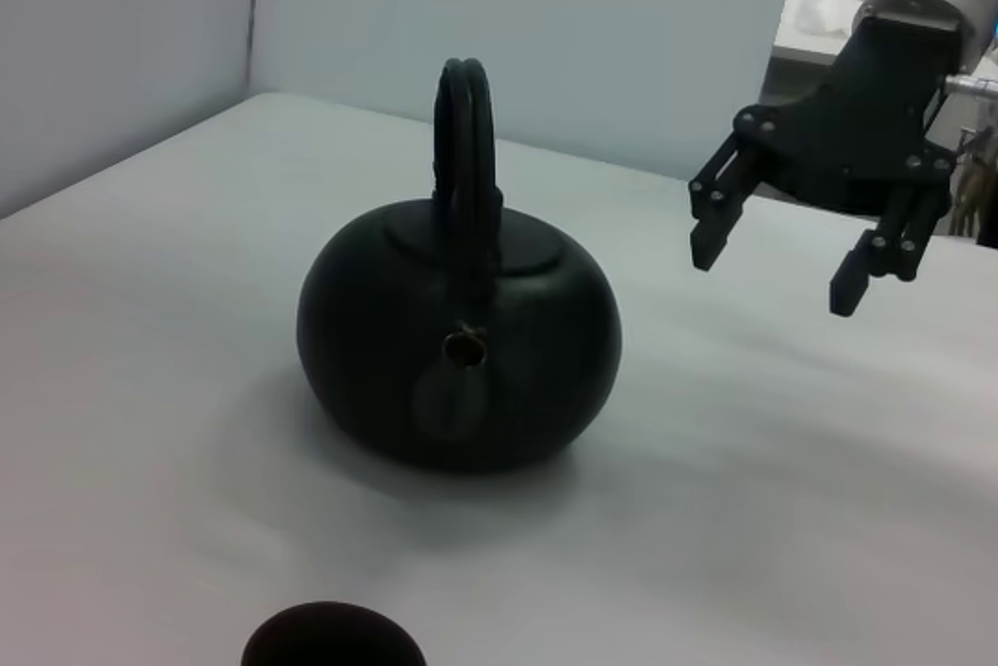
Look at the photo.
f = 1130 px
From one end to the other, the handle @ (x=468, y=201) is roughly eighty-three millimetres.
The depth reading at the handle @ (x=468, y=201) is four hundred four millimetres.
